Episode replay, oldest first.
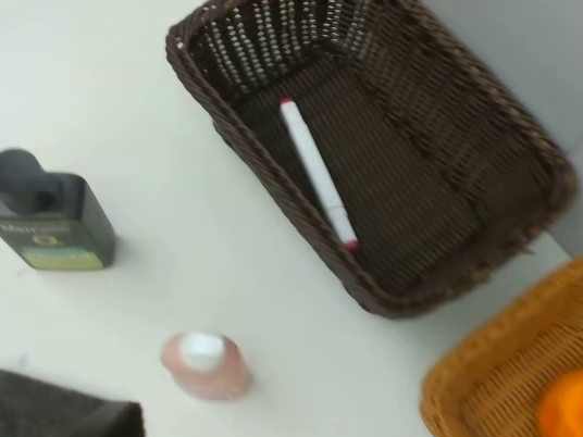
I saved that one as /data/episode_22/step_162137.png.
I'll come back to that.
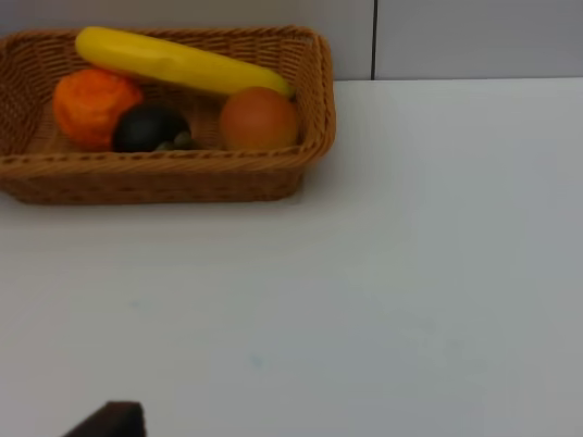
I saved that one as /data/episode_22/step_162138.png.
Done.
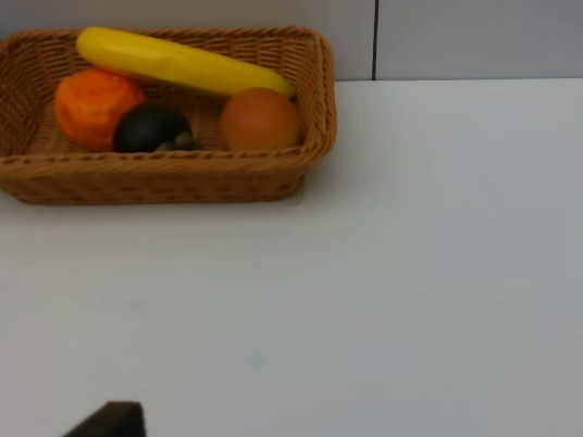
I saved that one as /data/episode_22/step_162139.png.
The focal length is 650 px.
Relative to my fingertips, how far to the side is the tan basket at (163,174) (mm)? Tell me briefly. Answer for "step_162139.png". Just about 140 millimetres to the left.
